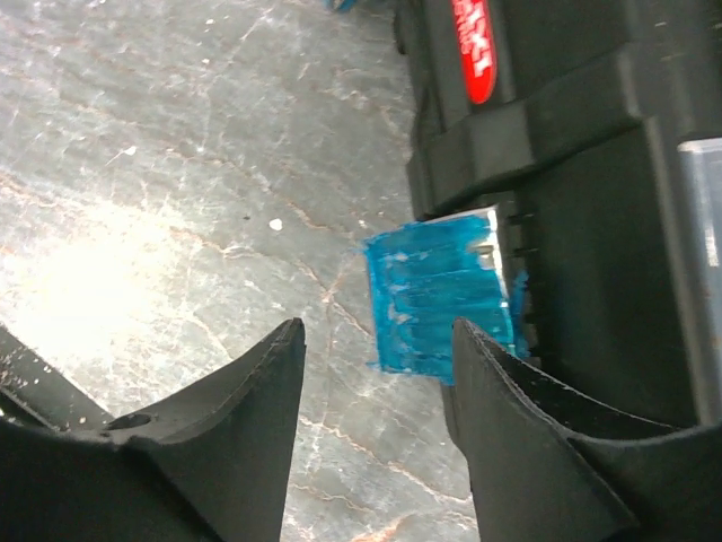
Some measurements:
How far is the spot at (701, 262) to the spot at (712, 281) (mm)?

6 mm

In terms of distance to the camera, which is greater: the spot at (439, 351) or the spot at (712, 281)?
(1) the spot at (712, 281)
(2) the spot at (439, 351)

2

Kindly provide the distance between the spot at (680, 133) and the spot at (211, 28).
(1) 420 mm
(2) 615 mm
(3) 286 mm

3

